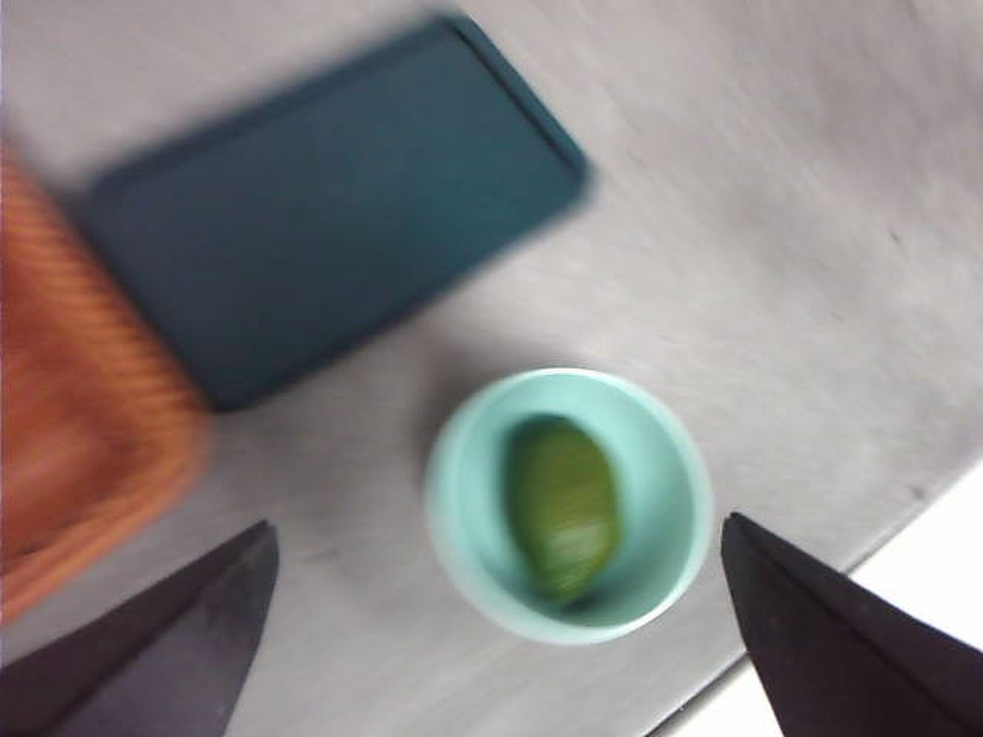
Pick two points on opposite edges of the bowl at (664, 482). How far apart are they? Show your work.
True span ≈ 12.0 cm
Opposite edges: (569, 369), (569, 644)
Span in the image = 644 − 369 = 275 px
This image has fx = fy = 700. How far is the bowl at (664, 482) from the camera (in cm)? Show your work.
Distance = focal length × true span / span in the image = 700 × 12.0 / 275 = 30.5 cm
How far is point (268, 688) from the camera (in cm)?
31.7
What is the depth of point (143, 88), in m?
0.41
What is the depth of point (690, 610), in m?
0.35
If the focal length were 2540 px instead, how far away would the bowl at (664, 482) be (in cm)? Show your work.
Distance = focal length × true span / span in the image = 2540 × 12.0 / 275 = 110.8 cm
